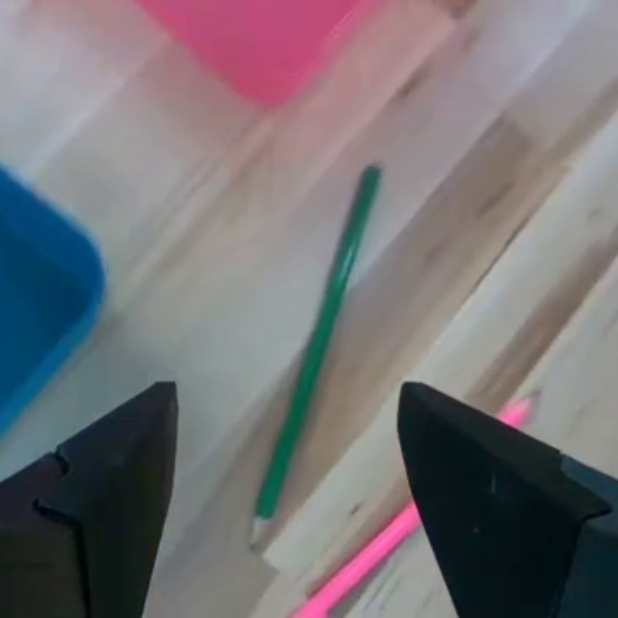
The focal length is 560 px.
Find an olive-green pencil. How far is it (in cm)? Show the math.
Location: (316, 352)
Endpoints: (261, 522), (375, 166)
Size in the image = √((375 - 261)² + (522 - 166)²) = 374 px
Real size ≈ 16.5 cm
Distance = focal length × real size / size in the image = 560 × 16.5 / 374 = 24.7 cm
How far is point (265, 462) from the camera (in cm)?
23.6
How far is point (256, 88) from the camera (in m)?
0.25
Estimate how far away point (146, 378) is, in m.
0.23
